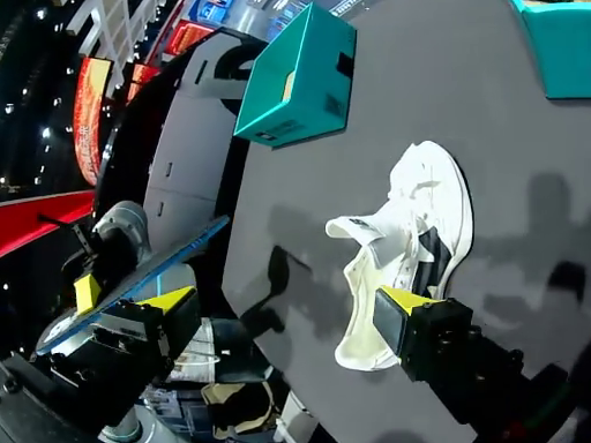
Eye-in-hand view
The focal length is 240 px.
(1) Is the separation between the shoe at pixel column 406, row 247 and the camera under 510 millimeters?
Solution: yes
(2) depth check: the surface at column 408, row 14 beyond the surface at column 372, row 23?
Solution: no
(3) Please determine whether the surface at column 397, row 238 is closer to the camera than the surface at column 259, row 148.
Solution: yes
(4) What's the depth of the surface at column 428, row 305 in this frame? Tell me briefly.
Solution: Estimated at 77 millimeters.
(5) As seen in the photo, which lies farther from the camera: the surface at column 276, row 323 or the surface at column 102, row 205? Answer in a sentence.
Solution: The surface at column 102, row 205, it's more distant.
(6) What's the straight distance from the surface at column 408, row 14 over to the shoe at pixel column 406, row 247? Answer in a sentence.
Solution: They're about 473 millimeters apart.
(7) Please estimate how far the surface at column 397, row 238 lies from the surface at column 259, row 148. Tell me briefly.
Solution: Just about 793 millimeters.
